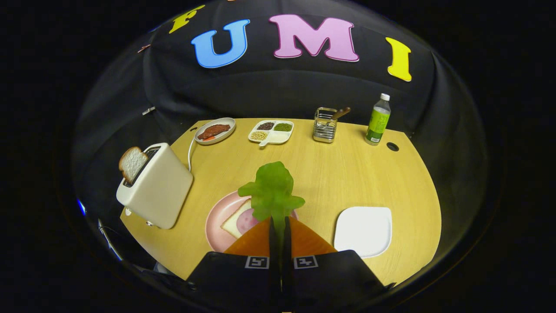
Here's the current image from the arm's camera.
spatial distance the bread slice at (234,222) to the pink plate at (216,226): 1.8 in
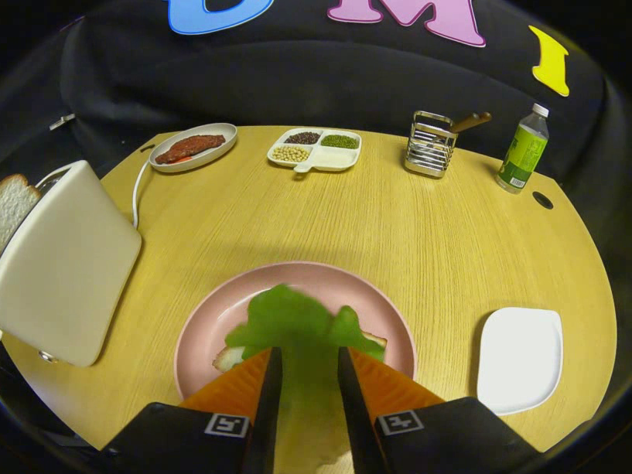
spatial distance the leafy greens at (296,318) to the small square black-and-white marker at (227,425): 5.5 in
